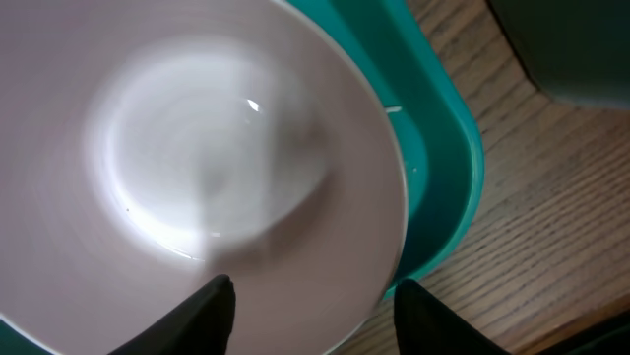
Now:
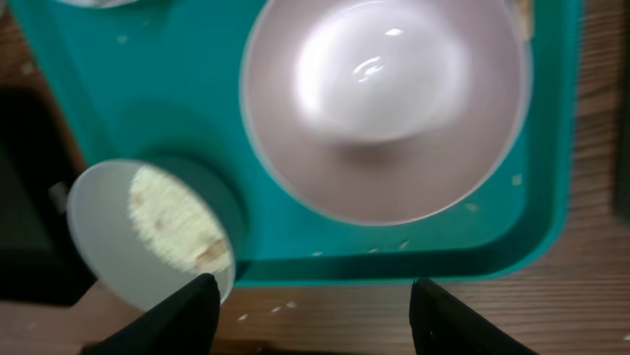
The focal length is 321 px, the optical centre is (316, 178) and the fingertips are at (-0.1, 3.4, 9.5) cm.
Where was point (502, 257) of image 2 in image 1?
[439, 235]
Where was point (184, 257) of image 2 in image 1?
out of view
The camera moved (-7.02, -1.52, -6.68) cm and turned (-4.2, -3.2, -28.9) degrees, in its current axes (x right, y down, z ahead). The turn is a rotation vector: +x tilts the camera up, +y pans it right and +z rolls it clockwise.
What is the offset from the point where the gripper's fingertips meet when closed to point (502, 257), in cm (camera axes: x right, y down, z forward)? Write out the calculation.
Same point in image 1: (439, 235)
Lens distortion: small
With the camera's turn undone = (439, 235) rotated by (4.2, 3.2, 28.9) degrees = (419, 270)
Shift in x = 419 - 502 = -83 px
Pixels from centre = 419 - 316 = 103 px
Depth = (focal length * move right - pixels from centre * move ahead) / shift = (321 * (-7.02) - 103 * (-6.68)) / (-83) = (-2253.42 - (-688.04)) / (-83) = -1565.38 / (-83) = 18.9 cm
Right of the camera = (x - centre x) * depth / focal length = (502 - 316) * 18.9 / 321 = 11.0 cm
Down from the camera = (y - centre y) * depth / focal length = (257 - 178) * 18.9 / 321 = 4.7 cm
Offset = (right, down, depth) - fingertips = (11.0, 4.7, 18.9) - (-0.1, 3.4, 9.5) = (11.1, 1.3, 9.4) cm
Is that point where the fingertips would close? no
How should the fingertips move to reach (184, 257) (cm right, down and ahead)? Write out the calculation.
Same point in image 1: out of view, so can't triangulate
Depth by eye ≈ 24.8 cm
Right of the camera = (x - centre x) * depth / focal length = (184 - 316) * 24.8 / 321 = -10.2 cm
Down from the camera = (y - centre y) * depth / focal length = (257 - 178) * 24.8 / 321 = 6.1 cm
Offset = (right, down, depth) - fingertips = (-10.2, 6.1, 24.8) - (-0.1, 3.4, 9.5) = (-10.1, 2.7, 15.3) cm
Is that point where the fingertips would close? no
